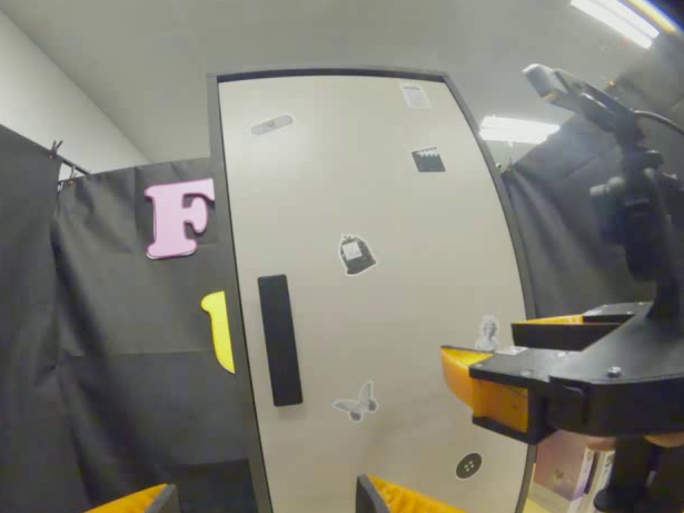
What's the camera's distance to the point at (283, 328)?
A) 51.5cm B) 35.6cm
B
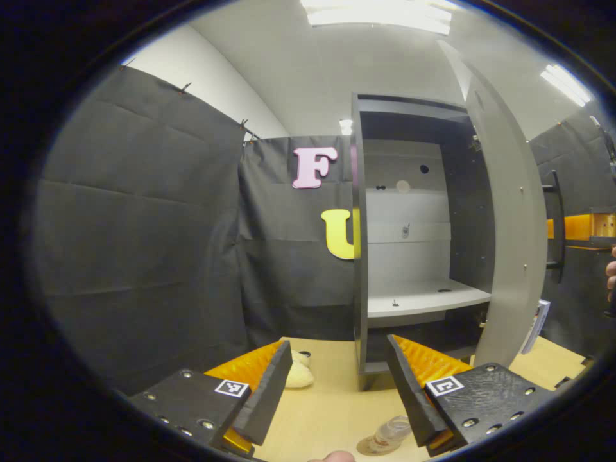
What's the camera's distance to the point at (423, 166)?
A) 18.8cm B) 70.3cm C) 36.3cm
B
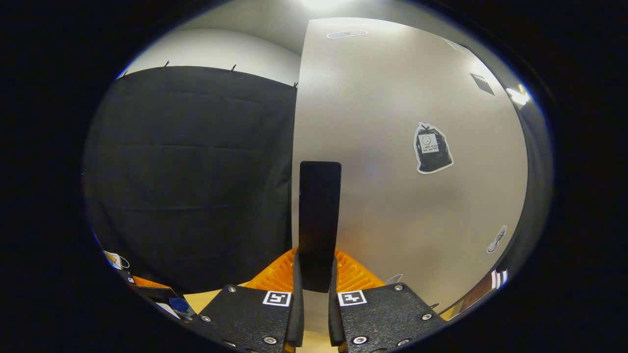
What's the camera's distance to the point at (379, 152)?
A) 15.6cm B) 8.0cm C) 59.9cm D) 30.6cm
A
